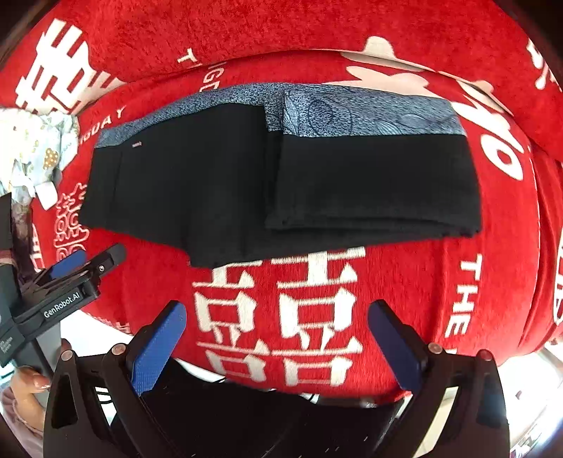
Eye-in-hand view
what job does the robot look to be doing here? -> folding a garment
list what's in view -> A black garment with a blue-grey band, a red cloth with white print, a light patterned cloth, dark grippers with blue pads, and part of a hand.
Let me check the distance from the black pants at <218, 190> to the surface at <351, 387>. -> 30.1 centimeters
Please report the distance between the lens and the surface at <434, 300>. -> 19.3 centimeters
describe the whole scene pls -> A partly folded black garment with a patterned blue-grey band lies on a red cloth printed with white characters and letters. Dark gripper jaws with blue pads reach in from the bottom, and another gripper is visible at the left with a hand near it. A light patterned cloth sits at the left edge.
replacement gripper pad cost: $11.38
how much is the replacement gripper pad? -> The replacement gripper pad costs $11.38.
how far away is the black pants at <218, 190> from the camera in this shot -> 20.9 centimeters
